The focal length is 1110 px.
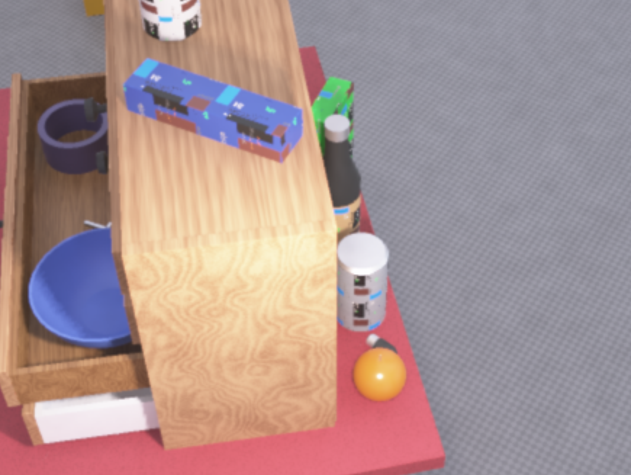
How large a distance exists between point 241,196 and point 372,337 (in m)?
0.364

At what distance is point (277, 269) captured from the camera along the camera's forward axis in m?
1.092

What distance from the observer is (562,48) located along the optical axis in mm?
2771

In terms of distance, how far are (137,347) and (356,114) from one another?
1437 mm

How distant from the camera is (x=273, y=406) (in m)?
1.270

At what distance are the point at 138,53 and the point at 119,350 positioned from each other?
33.7 cm

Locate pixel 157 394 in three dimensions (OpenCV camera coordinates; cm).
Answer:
(-17.2, 17.1, 121.9)

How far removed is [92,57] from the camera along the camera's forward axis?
109.19 inches

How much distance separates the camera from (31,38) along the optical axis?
2.826 m

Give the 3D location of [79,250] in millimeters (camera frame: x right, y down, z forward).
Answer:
(-280, 15, 1326)

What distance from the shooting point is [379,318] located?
1.403m

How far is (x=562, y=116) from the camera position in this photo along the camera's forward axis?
2604 millimetres

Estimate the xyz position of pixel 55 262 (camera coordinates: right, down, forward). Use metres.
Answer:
(-0.304, 0.029, 1.310)

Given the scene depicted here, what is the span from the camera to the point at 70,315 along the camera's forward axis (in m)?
1.303

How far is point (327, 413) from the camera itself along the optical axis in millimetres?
1298
